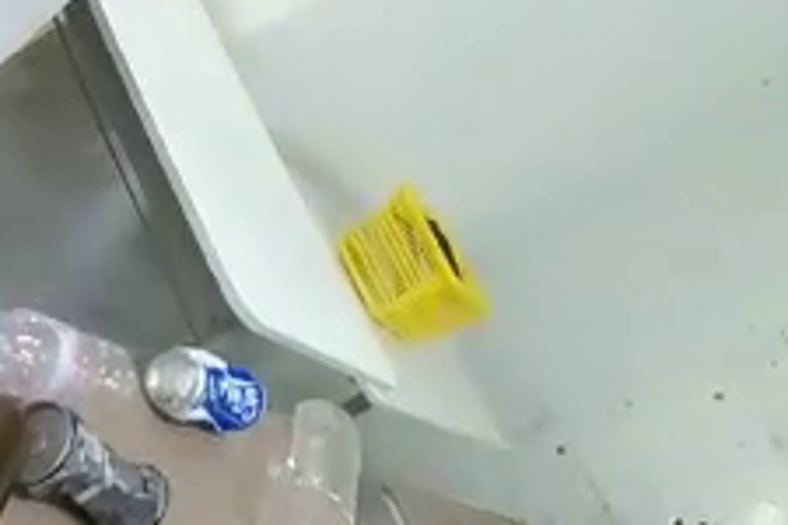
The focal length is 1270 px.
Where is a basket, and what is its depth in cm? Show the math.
Position in the image: (411, 271)
Opposite edges: (368, 217), (450, 331)
Size in pixels = √((450 − 368)² + (331 − 217)²) = 140 px
Actual size ≈ 26.8 cm
Distance = focal length × actual size ÷ size in pixels = 1270 × 26.8 ÷ 140 = 243.1 cm
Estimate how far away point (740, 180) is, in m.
3.658
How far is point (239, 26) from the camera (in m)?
2.113
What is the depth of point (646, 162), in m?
3.615
